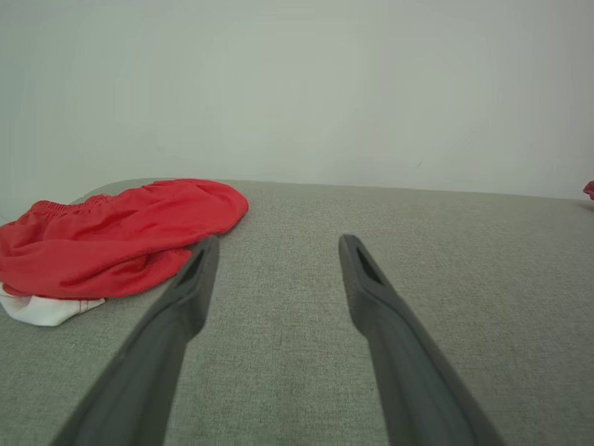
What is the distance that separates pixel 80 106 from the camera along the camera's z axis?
0.582 m

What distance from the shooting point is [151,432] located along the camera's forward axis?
2.21 inches

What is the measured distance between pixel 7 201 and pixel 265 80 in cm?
70.3

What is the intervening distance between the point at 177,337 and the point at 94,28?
696mm

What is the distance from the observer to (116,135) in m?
0.609

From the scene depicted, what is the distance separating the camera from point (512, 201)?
47.4 cm

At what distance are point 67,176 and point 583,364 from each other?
2.910 ft

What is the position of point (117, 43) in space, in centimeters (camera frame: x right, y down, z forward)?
(-34.0, -34.3, 53.6)

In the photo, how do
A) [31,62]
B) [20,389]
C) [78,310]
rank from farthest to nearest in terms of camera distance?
[31,62], [78,310], [20,389]

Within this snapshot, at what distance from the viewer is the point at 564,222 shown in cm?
40.7

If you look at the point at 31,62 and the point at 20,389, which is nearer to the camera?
the point at 20,389

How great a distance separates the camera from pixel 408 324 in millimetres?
70

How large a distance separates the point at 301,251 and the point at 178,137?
458 mm

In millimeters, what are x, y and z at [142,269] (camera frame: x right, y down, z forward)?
(-134, 40, 246)

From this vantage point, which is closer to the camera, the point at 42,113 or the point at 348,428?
the point at 348,428

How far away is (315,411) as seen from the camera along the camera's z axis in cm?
17.3

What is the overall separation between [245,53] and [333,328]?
0.531 m

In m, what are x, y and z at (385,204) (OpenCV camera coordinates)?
(0.120, -0.025, 0.414)

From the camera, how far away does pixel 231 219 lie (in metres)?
0.325

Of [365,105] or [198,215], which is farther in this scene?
[365,105]

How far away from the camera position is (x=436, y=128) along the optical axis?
2.037 feet

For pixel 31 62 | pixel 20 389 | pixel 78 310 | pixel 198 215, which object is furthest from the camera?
pixel 31 62

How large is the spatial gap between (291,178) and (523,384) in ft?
1.752
